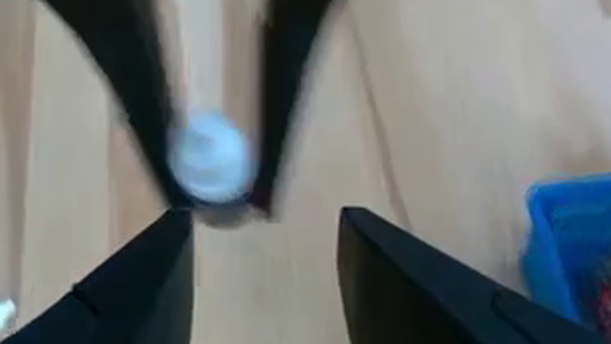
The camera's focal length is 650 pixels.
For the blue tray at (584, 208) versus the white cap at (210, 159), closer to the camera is the white cap.
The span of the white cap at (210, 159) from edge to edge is 0.7 inches.
